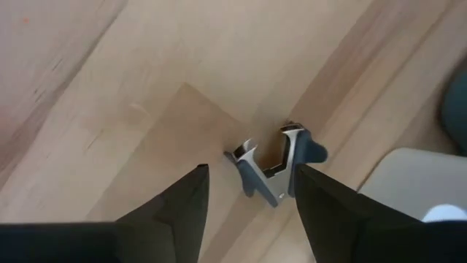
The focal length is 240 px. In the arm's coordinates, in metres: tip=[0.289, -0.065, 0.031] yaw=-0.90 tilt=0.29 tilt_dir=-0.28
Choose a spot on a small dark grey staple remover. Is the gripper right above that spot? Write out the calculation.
Small dark grey staple remover: at (273, 170)
Where the gripper would land: (234, 153)
Error right in the picture ≈ 0.025 m
Error up in the picture ≈ -0.012 m
Picture right, in the arm's axes = (cos(yaw), sin(yaw)) = (cos(-0.90), sin(-0.90)) = (0.622, -0.783)
Picture up, in the arm's axes = (-sin(yaw), cos(yaw)) = (0.783, 0.622)
Move = error right × picture right + error up × picture up = 0.025 × (0.622, -0.783) + (-0.012) × (0.783, 0.622) = (0.006, -0.027) m
Goal = tip + move = (0.289, -0.065) + (0.006, -0.027) = (0.295, -0.092) m
Distance to move = √(0.006² + (-0.027)²) = 0.028 m
Lined up (within 0.02 m)? 0.028 ≥ 0.02, so no
